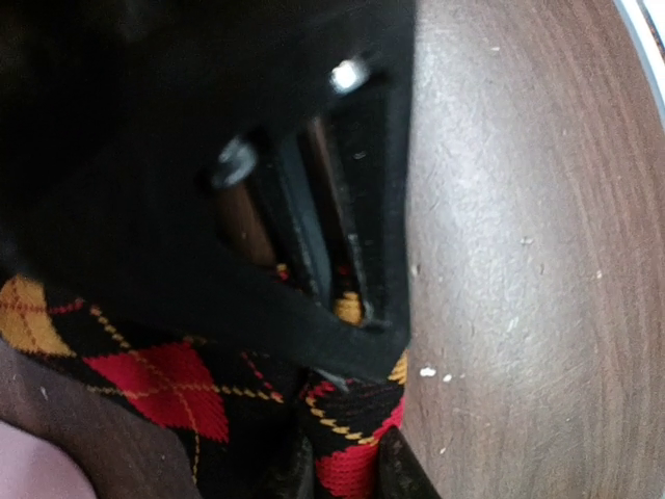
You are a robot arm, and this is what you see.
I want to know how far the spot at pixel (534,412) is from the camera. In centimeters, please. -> Approximately 10.4 cm.
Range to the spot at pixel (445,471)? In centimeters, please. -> It's about 10.6 cm away.
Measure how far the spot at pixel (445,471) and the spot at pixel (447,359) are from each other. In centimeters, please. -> They're about 4.5 cm apart.
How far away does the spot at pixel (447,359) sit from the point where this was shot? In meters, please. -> Its depth is about 0.103 m.
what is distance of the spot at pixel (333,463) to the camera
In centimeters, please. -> Roughly 7.8 cm.
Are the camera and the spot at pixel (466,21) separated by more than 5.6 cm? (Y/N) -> Y
